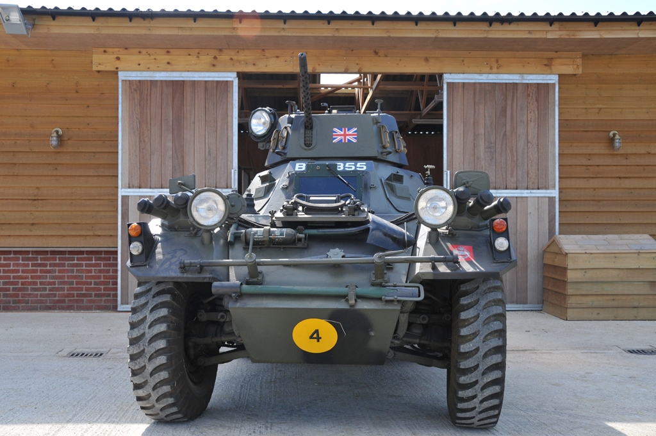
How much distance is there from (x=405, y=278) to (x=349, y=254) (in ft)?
1.47

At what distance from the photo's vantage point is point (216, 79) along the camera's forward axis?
10.2 metres

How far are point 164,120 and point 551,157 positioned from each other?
21.7ft

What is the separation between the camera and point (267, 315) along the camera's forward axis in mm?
3953

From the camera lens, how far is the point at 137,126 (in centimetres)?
1020

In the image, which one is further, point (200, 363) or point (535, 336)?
point (535, 336)

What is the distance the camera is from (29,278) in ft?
34.1

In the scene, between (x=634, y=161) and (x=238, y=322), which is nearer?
(x=238, y=322)

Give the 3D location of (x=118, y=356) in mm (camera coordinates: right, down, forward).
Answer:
(-2447, 1615, 7113)

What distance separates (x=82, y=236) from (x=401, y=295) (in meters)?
8.00

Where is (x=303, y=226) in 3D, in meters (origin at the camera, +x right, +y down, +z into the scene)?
(-0.18, 0.06, 4.59)

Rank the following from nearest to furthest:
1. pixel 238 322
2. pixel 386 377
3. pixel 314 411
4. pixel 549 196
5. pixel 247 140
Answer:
pixel 238 322 → pixel 314 411 → pixel 386 377 → pixel 549 196 → pixel 247 140

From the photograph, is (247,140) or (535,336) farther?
(247,140)

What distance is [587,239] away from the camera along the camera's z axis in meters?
9.66

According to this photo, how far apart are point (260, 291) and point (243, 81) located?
404 inches

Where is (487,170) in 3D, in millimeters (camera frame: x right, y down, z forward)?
(2730, -804, 10383)

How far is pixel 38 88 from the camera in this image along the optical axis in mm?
10336

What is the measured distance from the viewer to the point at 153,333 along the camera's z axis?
4.07 m

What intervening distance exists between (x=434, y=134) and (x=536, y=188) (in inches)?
330

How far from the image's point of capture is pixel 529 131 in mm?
10383

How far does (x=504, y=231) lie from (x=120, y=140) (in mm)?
7736

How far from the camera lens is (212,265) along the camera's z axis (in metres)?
4.02

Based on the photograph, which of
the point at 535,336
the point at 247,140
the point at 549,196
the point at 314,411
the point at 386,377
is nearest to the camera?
the point at 314,411
